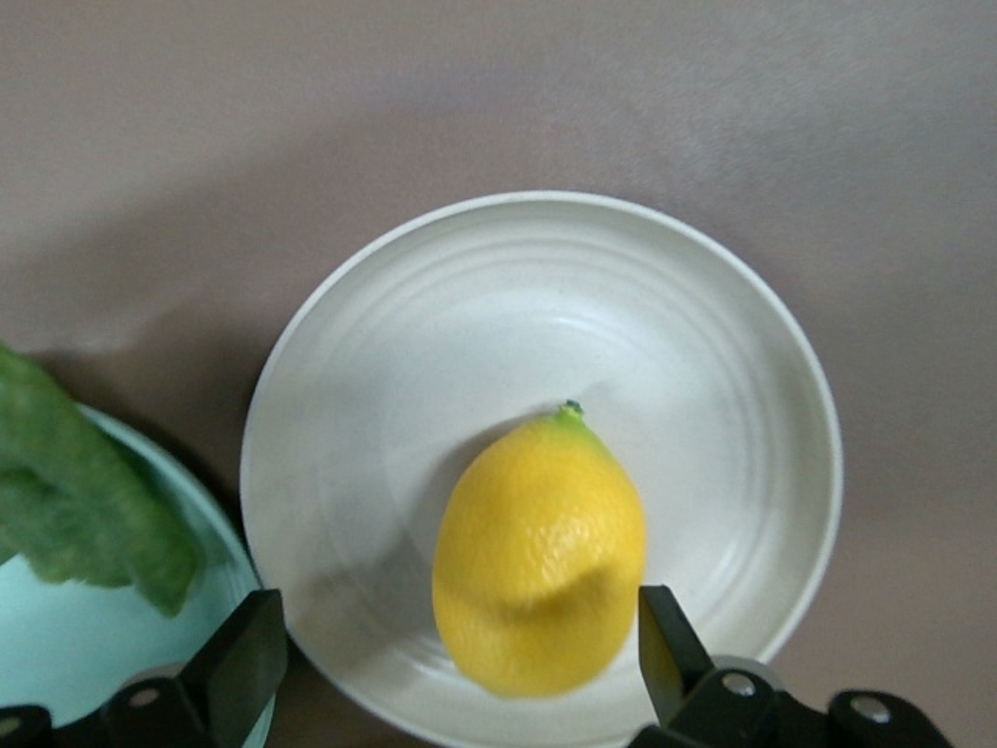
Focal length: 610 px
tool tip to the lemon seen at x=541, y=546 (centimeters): 2.6
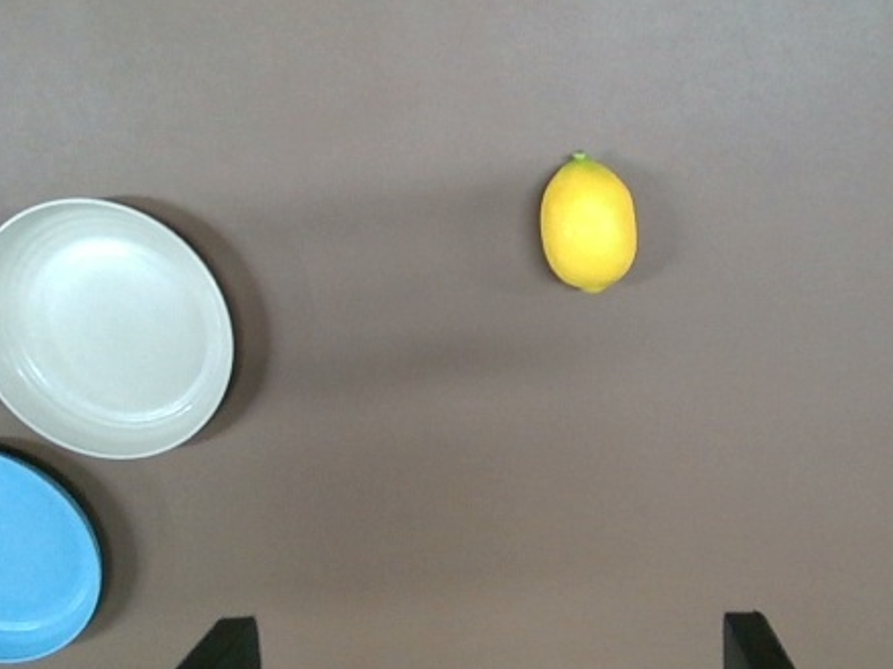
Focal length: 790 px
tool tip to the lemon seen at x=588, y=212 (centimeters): 37.5
